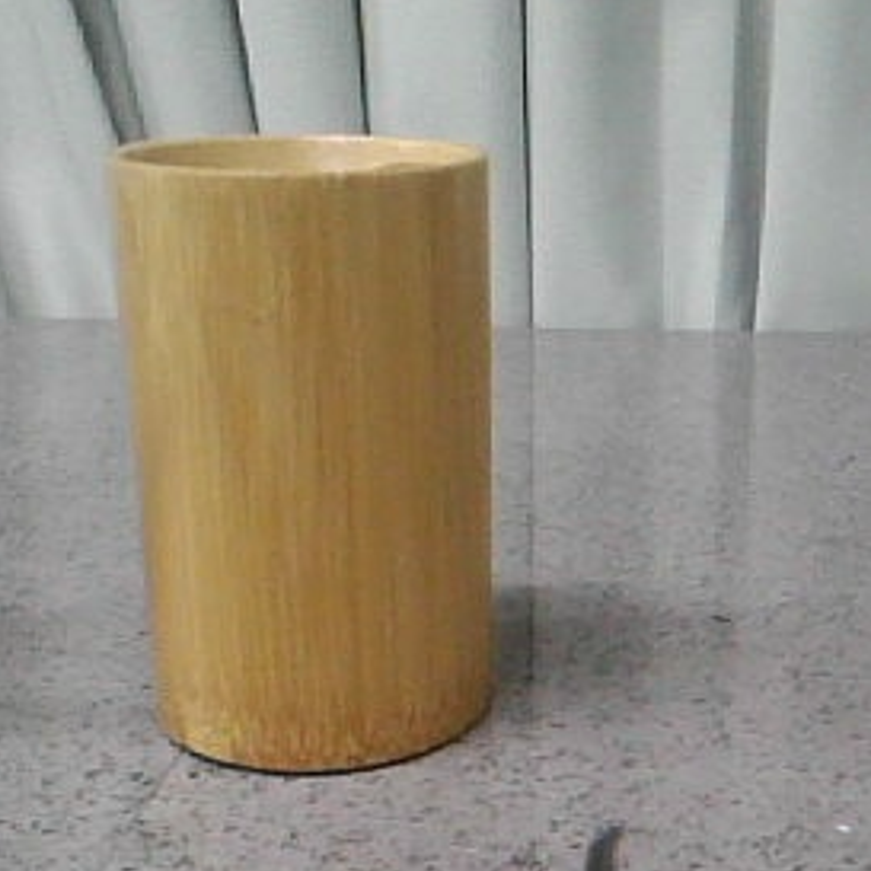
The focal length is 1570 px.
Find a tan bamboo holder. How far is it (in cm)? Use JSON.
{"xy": [301, 275], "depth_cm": 31.0}
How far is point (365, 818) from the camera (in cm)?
33.0
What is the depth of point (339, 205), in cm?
30.6
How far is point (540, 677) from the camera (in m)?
0.396
